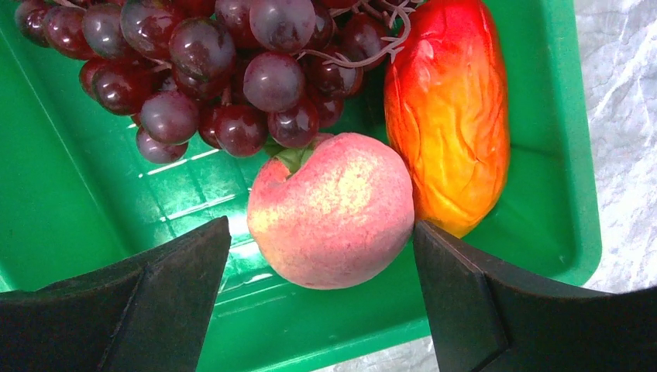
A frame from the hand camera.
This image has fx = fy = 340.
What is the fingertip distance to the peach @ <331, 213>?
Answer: Approximately 1.0in.
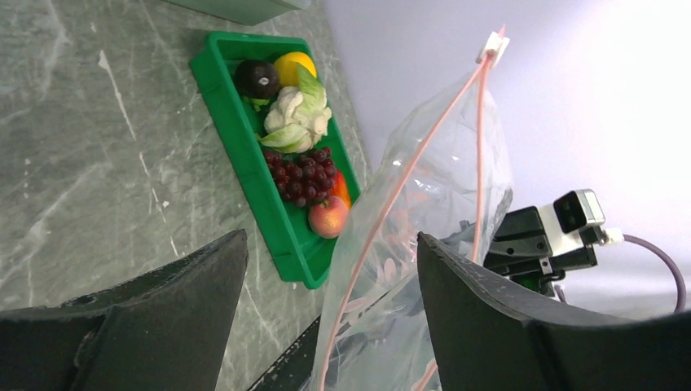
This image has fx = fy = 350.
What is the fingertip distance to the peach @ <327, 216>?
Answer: Approximately 17.4in.
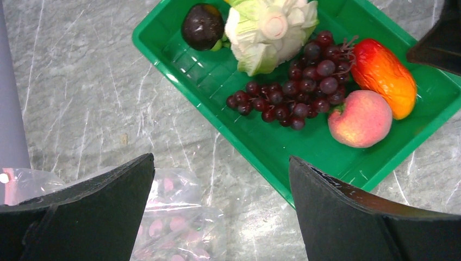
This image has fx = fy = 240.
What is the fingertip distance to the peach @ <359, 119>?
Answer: Approximately 8.6in.
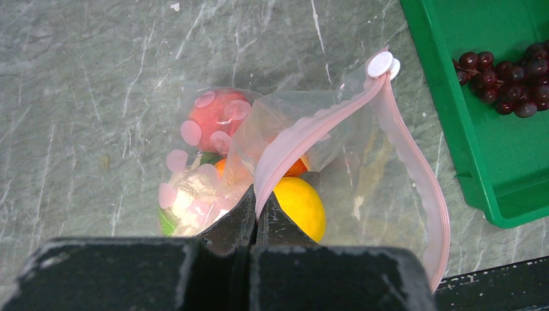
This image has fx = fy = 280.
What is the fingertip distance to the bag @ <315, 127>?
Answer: Approximately 1.9in.
